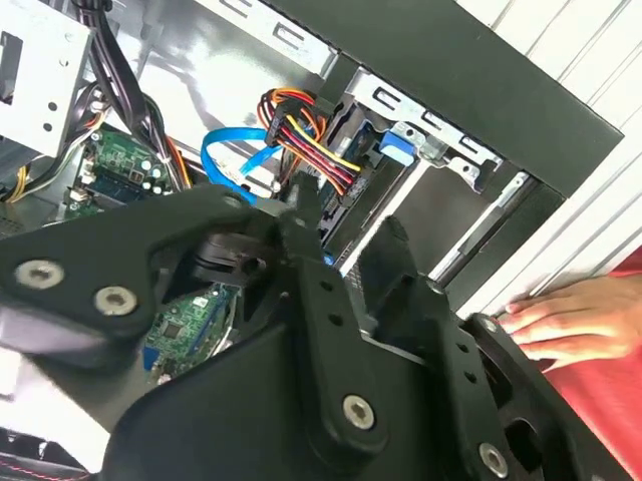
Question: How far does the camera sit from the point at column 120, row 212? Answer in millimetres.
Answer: 87 millimetres.

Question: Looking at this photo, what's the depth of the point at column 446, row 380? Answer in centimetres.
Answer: 8.4 centimetres.

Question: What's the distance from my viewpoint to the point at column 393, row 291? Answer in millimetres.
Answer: 128 millimetres.

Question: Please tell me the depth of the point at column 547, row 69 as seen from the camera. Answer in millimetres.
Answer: 333 millimetres.

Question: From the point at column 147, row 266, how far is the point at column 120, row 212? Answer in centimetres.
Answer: 1.8 centimetres.

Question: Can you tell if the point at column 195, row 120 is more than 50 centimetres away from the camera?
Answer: No.

